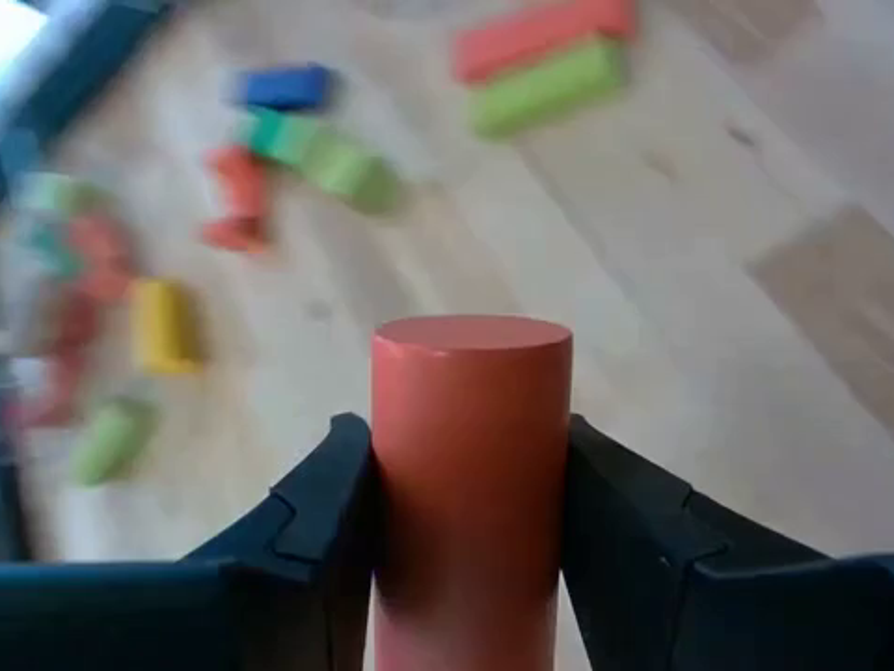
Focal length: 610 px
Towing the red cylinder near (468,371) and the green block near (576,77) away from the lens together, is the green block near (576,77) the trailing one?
No
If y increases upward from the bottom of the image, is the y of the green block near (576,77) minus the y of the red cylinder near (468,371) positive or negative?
Positive
